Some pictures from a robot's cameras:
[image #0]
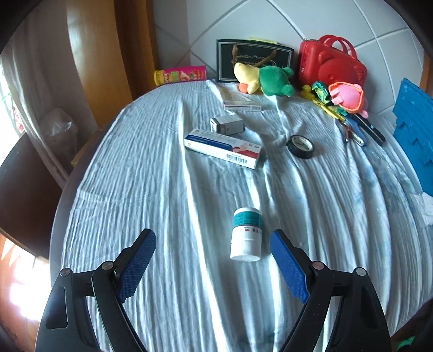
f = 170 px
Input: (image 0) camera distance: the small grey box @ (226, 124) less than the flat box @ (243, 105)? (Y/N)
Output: Y
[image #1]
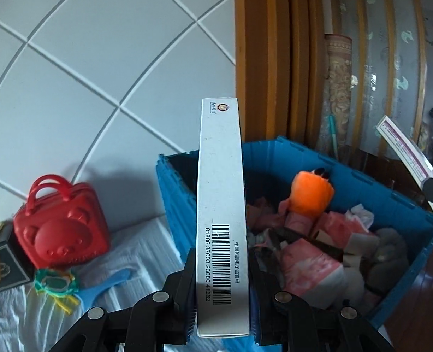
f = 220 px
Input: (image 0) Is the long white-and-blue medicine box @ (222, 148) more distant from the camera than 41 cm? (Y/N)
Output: N
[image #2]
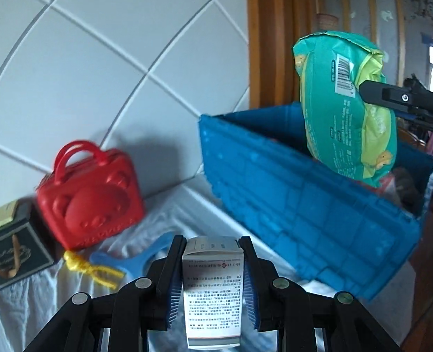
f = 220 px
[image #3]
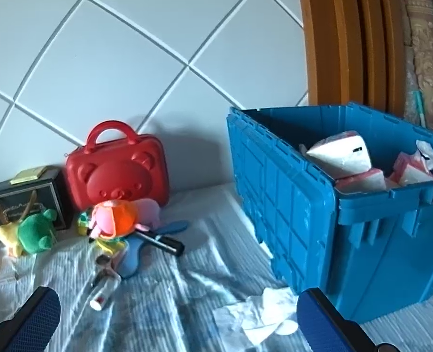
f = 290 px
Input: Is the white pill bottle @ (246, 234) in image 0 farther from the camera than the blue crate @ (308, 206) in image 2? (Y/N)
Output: N
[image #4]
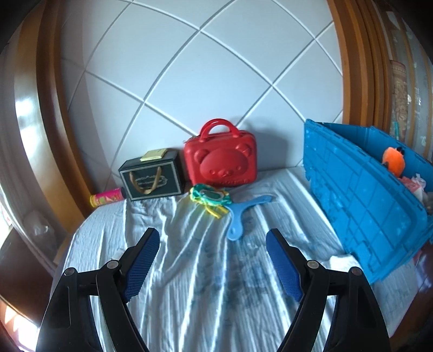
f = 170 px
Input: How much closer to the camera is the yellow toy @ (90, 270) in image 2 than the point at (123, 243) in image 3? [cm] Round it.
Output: 26 cm
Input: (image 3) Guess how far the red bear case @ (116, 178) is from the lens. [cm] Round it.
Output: 77 cm
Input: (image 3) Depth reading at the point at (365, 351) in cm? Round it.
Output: 7 cm
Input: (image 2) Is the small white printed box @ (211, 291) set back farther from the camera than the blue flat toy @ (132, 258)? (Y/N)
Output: N
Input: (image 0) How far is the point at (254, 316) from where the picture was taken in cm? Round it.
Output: 13 cm
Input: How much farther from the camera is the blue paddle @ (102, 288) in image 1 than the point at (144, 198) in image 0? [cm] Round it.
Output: 25 cm
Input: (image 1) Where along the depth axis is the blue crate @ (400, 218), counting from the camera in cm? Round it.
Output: 32 cm
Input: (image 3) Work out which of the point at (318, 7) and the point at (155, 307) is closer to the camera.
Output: The point at (155, 307)
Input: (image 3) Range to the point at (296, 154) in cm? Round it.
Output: 37 cm
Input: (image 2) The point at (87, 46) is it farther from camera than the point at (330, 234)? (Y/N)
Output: Y
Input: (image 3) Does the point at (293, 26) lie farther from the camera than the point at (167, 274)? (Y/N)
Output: Y
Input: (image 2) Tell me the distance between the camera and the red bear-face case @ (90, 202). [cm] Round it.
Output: 47 cm
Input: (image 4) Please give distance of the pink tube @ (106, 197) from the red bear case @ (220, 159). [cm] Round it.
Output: 59 cm
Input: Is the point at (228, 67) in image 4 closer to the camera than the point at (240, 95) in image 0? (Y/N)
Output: N
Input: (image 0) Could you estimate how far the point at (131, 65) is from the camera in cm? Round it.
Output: 50 cm
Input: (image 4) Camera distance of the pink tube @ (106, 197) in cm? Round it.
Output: 72 cm
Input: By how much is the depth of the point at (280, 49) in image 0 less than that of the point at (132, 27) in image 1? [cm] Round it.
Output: 15 cm
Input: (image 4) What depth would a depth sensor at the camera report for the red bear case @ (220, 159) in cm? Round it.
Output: 62 cm
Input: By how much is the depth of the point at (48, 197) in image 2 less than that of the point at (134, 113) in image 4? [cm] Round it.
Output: 25 cm
